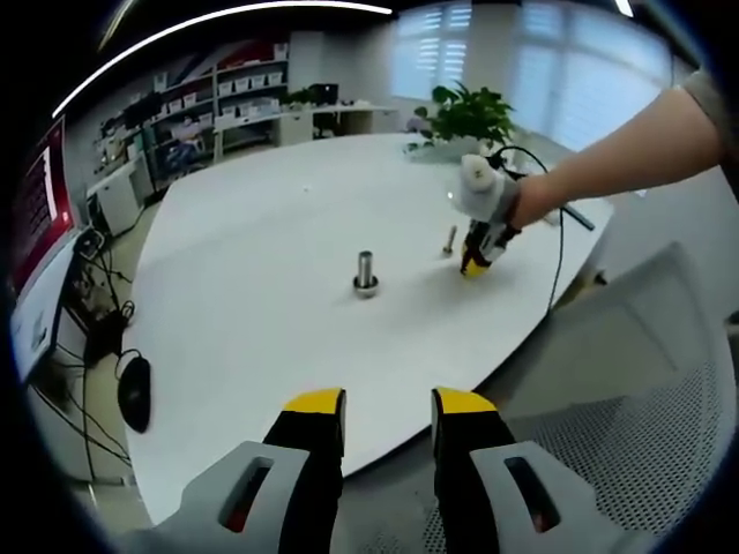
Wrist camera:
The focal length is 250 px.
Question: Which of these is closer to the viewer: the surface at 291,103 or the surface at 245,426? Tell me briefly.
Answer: The surface at 245,426, by the look of it.

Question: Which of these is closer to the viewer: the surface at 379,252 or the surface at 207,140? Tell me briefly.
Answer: The surface at 379,252, by the look of it.

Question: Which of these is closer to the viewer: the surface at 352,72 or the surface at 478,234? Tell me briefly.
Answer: The surface at 478,234, by the look of it.

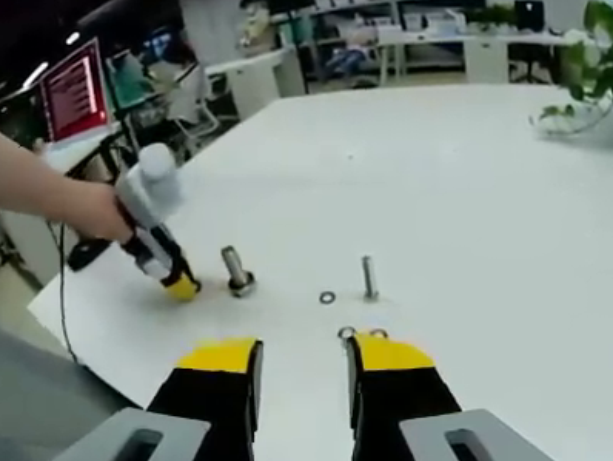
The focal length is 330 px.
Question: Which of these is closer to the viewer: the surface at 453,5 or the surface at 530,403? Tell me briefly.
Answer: The surface at 530,403, by the look of it.

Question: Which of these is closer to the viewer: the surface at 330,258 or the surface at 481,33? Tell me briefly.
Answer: The surface at 330,258, by the look of it.

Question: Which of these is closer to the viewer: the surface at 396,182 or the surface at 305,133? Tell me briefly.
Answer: The surface at 396,182, by the look of it.

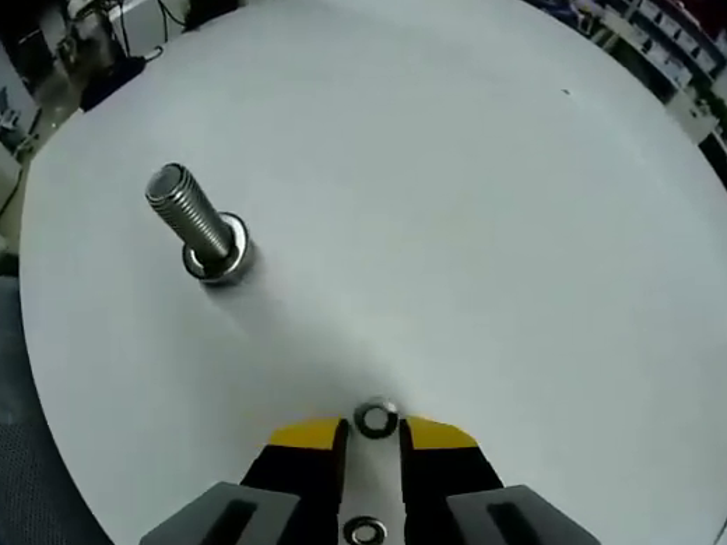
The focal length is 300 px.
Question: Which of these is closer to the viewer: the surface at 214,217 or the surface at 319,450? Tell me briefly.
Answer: The surface at 319,450, by the look of it.

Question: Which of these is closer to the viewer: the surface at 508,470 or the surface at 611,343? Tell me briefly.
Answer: The surface at 508,470, by the look of it.

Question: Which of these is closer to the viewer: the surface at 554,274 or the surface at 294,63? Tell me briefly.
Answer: The surface at 554,274, by the look of it.

